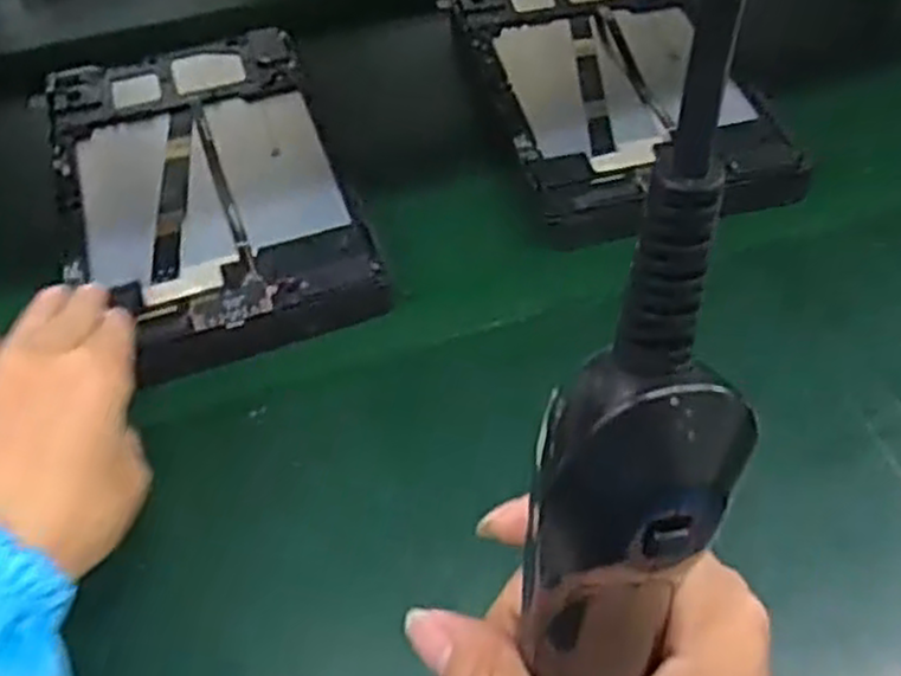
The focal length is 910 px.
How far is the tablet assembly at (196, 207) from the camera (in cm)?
50.0
